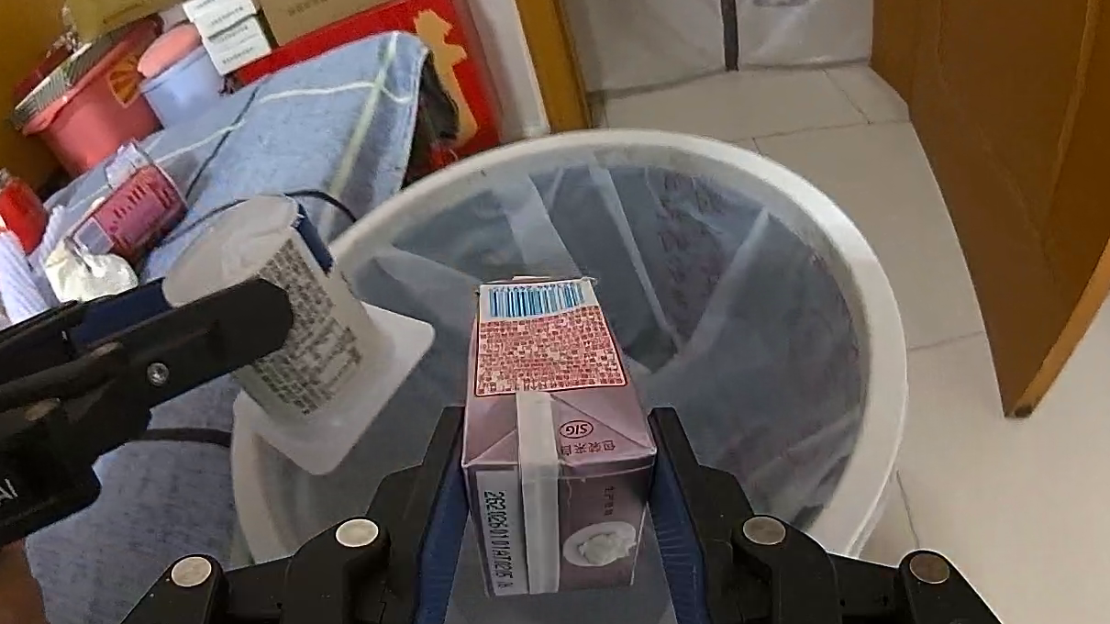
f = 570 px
Before the grasp: does the pink carton at (x=560, y=448) fit within a 1.5cm grip aperture? Return a boolean.
Answer: false
Q: distance between the white trash bin at (x=753, y=316) and the pink carton at (x=560, y=448)?
Answer: 17.6cm
